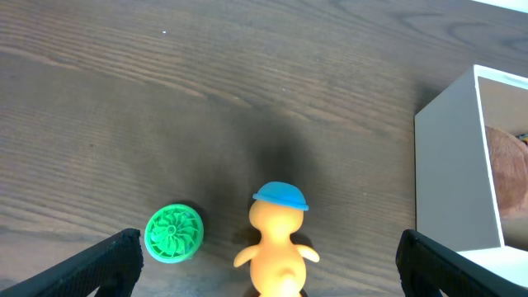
Operator: If the camera image were mistakenly flipped horizontally, would the brown plush appear to the right or left of the gripper?
Robot: left
Operator: If the robot kept only the left half of the image, would the brown plush still be visible?
Robot: no
